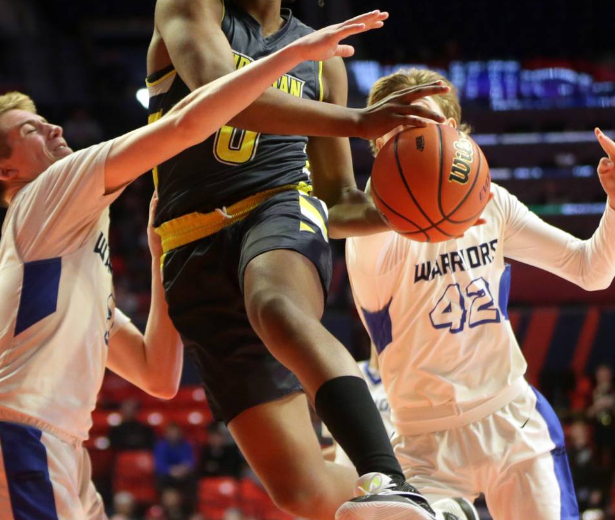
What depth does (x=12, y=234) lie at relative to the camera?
392 cm

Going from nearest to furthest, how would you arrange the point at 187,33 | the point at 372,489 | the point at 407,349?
the point at 372,489, the point at 187,33, the point at 407,349

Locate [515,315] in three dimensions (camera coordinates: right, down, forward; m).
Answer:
(2.79, 0.74, 15.92)

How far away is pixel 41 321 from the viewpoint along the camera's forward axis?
3807 millimetres

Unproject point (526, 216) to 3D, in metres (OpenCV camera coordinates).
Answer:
(0.90, -0.18, 4.85)

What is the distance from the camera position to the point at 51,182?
3.87 meters

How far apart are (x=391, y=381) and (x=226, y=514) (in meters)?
8.34

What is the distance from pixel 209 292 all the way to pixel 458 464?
1221 mm

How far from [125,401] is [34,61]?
682 cm

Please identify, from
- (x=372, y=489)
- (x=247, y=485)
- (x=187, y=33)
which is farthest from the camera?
(x=247, y=485)

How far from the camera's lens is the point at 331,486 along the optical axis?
12.3ft

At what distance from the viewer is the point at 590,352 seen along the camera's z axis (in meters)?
16.4

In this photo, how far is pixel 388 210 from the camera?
3.91 meters

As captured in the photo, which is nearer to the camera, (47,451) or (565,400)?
(47,451)

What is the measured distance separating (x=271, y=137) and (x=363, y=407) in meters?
1.19

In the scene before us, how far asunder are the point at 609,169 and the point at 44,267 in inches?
87.2

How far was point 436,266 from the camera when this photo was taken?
4652mm

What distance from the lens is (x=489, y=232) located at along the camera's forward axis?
4.75m

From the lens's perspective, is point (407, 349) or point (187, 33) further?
point (407, 349)

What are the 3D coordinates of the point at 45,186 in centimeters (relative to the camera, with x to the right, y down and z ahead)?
(-85, -24, 388)

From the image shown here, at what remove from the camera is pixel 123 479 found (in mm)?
14881

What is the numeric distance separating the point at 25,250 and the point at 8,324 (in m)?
0.25

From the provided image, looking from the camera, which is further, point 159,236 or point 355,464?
point 159,236
